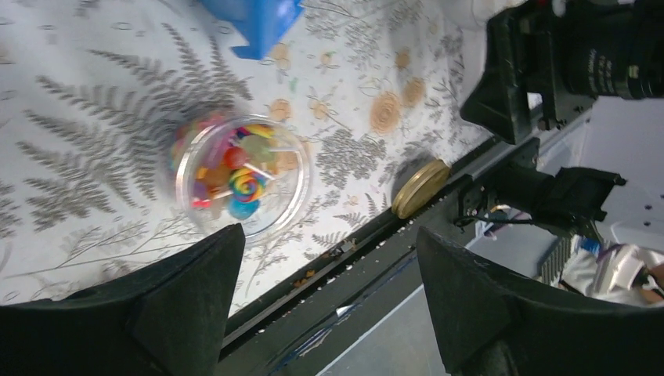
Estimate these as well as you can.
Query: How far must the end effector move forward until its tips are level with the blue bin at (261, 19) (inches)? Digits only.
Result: 3.6
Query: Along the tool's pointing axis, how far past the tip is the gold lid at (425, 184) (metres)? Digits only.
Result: 0.171
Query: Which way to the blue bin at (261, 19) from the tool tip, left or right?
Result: left
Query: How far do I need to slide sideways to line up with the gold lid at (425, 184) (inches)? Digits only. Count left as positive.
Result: -4.2
